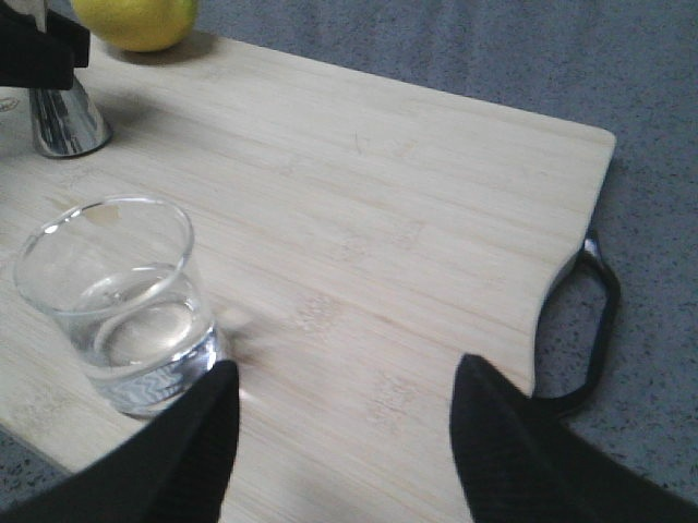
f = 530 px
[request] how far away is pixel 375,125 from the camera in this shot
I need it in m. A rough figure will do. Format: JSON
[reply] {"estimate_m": 0.31}
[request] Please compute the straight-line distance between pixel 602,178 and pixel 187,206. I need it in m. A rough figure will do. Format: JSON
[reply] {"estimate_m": 0.21}
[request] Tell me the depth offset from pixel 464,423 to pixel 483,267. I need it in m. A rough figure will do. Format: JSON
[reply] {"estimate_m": 0.12}
